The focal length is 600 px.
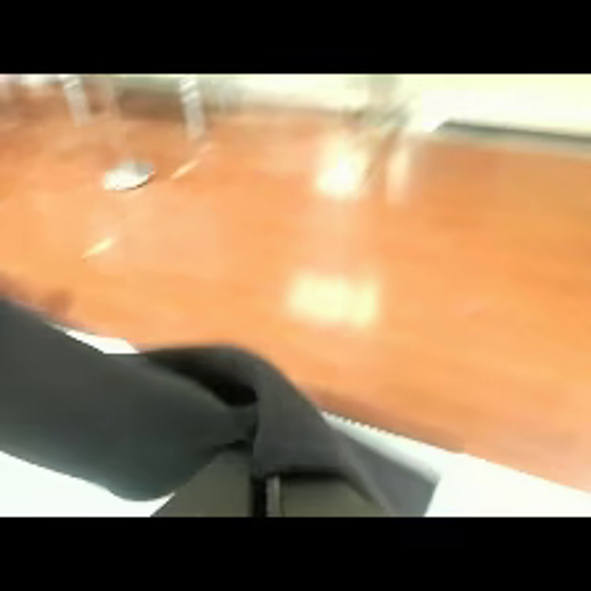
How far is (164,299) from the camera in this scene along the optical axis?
1.23 metres

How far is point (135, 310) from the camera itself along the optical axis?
1.21 m

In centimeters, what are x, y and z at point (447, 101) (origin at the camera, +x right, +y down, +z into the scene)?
(53.7, -64.0, 170.9)

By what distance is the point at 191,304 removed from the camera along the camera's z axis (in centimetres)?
120.2

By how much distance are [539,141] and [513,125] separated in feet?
0.57

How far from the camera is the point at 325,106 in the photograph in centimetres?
186.8

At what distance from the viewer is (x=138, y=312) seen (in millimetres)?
1203

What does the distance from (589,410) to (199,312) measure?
68.6 centimetres

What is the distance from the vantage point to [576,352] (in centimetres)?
99.6

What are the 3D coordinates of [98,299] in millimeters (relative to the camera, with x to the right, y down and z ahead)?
(-326, -60, 1252)

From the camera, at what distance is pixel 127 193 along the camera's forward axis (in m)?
1.57

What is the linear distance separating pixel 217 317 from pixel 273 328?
0.376ft

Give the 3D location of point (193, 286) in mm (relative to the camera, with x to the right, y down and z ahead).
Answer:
(-129, -87, 1247)

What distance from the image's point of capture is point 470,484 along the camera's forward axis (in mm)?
788

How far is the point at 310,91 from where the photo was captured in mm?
1862
